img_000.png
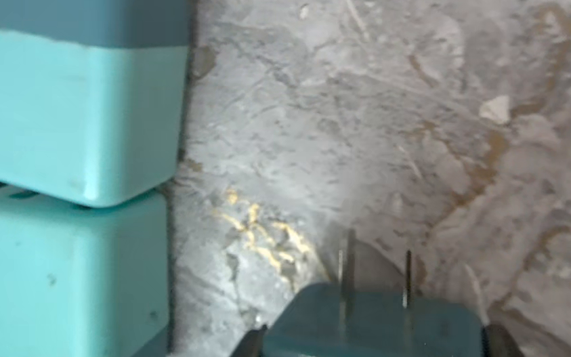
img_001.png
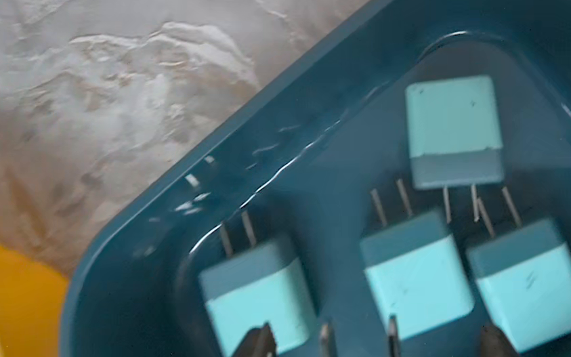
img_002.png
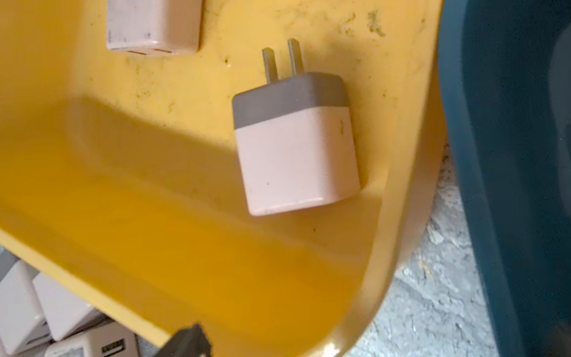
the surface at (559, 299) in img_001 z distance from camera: 18.2 cm
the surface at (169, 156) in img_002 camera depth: 25.1 cm
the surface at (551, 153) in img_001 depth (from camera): 20.2 cm
